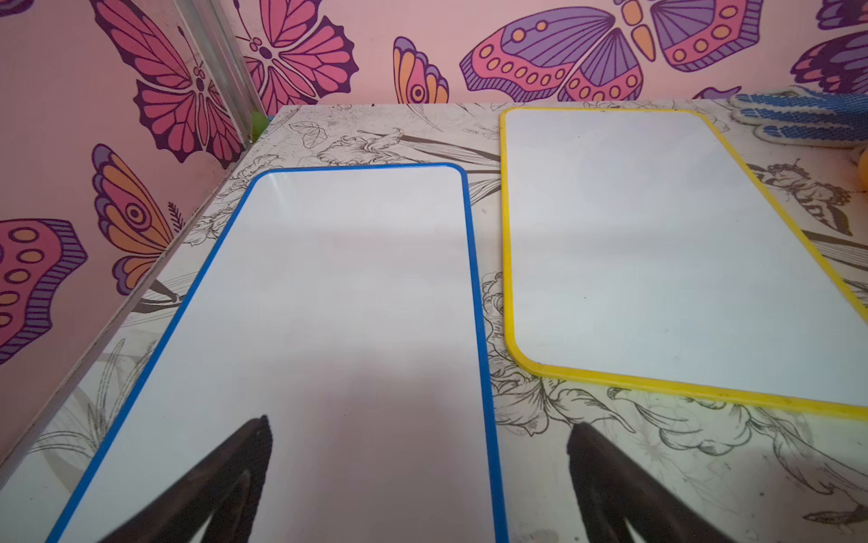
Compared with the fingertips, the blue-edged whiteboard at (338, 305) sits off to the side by 5.6 centimetres to the left.
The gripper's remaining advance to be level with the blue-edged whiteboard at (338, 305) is 11.5 centimetres.
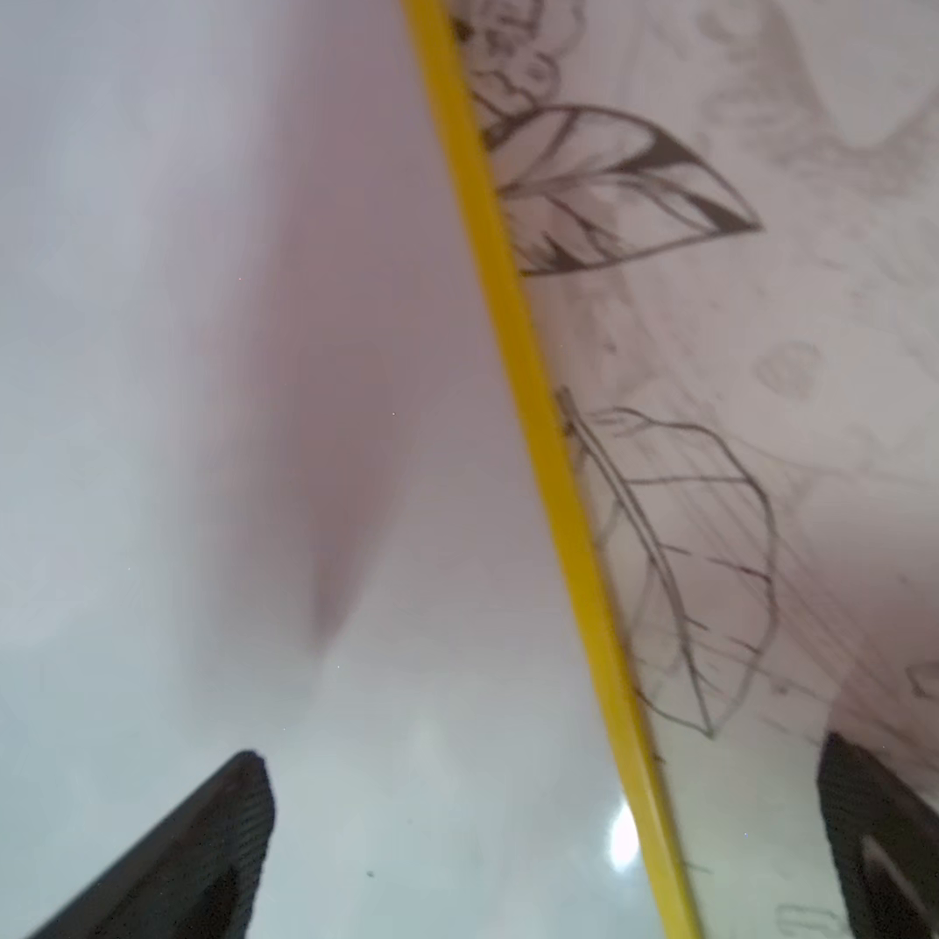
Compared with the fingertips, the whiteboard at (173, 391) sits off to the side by 7.3 centimetres to the left.
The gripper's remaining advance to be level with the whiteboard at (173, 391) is 4.5 centimetres.
